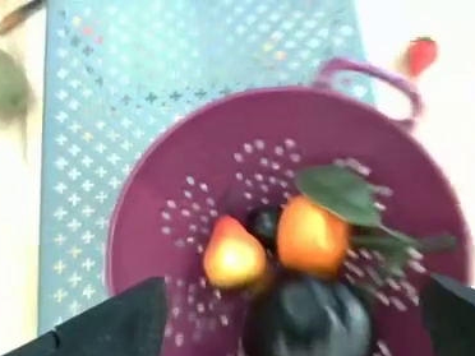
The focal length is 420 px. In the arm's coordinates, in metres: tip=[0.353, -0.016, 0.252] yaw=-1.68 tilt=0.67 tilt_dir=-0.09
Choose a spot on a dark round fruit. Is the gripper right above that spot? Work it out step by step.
Dark round fruit: at (308, 319)
Where the gripper would land: (293, 322)
Error right in the picture ≈ 0.006 m
Error up in the picture ≈ 0.001 m
Picture right, in the arm's axes = (cos(yaw), sin(yaw)) = (cos(-1.68), sin(-1.68)) = (-0.109, -0.994)
Picture up, in the arm's axes = (-sin(yaw), cos(yaw)) = (0.994, -0.109)
Move = error right × picture right + error up × picture up = 0.006 × (-0.109, -0.994) + 0.001 × (0.994, -0.109) = (0.000, -0.006) m
Target = tip + move = (0.353, -0.016) + (0.000, -0.006) = (0.353, -0.022) m
Distance to move = √(0.000² + (-0.006)²) = 0.006 m
Lined up (within 0.02 m)? 0.006 < 0.02, so yes
